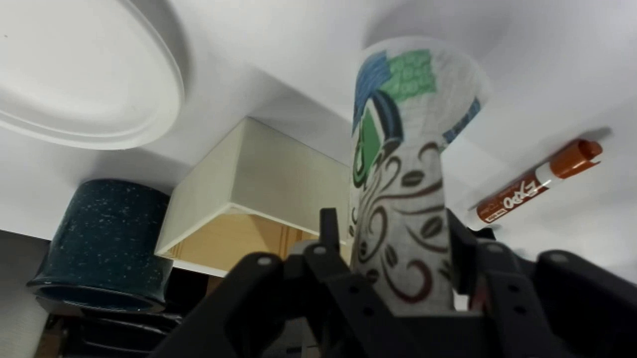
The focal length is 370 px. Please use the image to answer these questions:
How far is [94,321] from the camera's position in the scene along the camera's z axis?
1.326m

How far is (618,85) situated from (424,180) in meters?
0.141

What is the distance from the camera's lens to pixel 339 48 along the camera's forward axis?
0.619ft

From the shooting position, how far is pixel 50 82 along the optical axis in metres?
0.222

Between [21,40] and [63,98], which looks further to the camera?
[63,98]

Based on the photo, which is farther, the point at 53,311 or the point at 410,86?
the point at 53,311

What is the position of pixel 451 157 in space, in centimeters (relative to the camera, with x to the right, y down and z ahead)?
(9.4, -1.7, 26.4)

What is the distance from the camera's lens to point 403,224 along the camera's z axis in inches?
5.48

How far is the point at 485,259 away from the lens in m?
0.120

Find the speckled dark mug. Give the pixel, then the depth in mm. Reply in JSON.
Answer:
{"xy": [109, 238], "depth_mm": 293}

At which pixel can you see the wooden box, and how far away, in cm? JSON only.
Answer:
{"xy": [293, 174], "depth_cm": 24.3}

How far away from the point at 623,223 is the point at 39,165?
52.2 centimetres

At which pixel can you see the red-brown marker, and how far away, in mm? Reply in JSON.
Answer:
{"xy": [538, 181], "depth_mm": 255}

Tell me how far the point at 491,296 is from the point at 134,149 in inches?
10.62

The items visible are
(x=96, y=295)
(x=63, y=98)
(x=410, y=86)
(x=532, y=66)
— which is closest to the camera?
(x=410, y=86)

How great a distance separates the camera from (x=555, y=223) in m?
0.345

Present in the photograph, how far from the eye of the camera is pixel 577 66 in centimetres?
18.8

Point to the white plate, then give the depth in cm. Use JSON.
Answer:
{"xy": [74, 74], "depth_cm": 21.5}

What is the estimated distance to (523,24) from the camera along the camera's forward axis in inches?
6.69

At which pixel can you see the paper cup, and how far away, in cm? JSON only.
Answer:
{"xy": [400, 193], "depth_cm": 14.4}

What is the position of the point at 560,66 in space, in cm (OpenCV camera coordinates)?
(12.4, -6.0, 18.9)

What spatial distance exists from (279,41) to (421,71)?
73 millimetres
